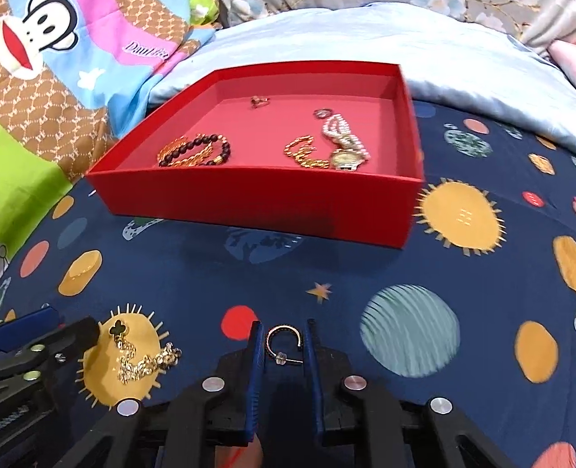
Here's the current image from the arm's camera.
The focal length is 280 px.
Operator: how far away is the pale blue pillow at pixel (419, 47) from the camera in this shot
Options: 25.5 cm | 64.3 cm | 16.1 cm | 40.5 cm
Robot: 40.5 cm
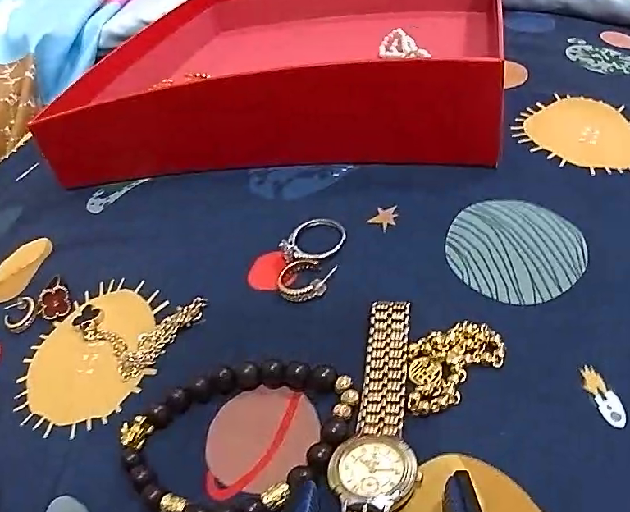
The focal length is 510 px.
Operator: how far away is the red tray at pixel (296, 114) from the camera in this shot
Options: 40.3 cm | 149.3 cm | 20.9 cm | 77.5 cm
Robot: 20.9 cm
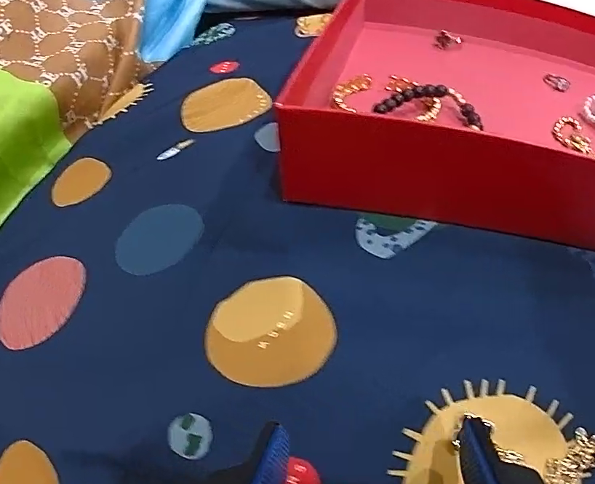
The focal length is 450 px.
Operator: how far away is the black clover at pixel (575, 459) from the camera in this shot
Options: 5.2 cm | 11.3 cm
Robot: 11.3 cm
